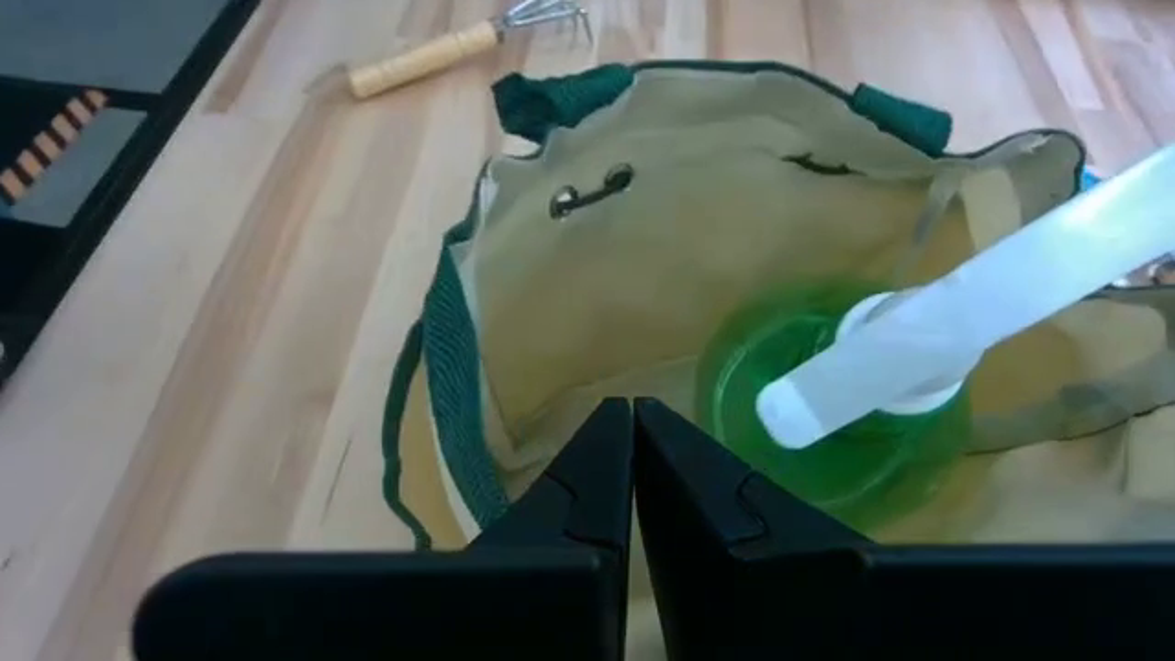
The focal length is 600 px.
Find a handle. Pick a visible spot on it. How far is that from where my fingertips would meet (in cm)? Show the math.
Where the fingertips would meet: at (642, 429), depth ~ 10.9 cm
Handle: at (454, 46), depth ~ 36.1 cm
Forward = object depth - fingertip depth = 36.1 - 10.9 = 25.2 cm
Right of the fingertips ~ -8.9 cm
Down from the fingertips ~ -18.9 cm
Distance = sqrt(forward**2 + right**2 + down**2) = sqrt(25.2**2 + (-8.9)**2 + (-18.9)**2) = 32.7 cm
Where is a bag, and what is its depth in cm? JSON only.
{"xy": [724, 180], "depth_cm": 18.5}
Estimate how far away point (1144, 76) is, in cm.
40.2
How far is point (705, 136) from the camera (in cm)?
17.3
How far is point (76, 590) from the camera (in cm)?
21.5
